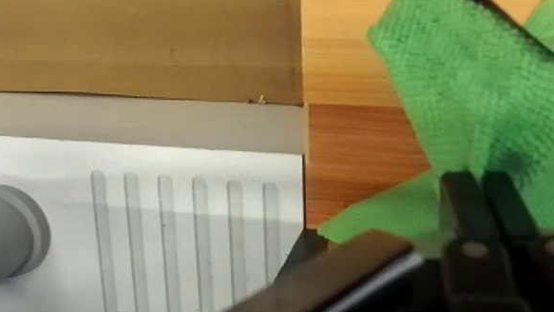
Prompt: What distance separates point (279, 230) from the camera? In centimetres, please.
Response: 35.4 cm

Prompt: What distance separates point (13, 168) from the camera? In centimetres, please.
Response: 39.1 cm

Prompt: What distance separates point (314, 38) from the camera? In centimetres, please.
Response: 32.0 cm

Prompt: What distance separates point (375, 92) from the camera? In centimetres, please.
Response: 31.7 cm

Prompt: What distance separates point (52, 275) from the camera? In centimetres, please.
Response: 40.3 cm

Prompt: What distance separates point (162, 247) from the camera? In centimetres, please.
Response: 37.7 cm

